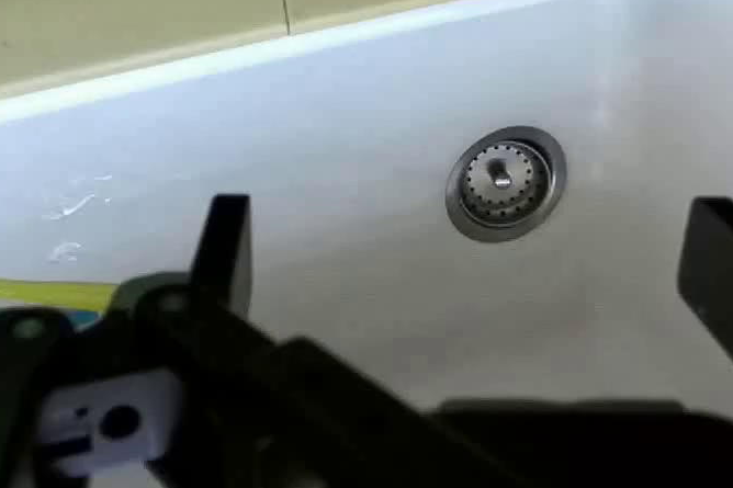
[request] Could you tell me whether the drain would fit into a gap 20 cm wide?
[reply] Yes
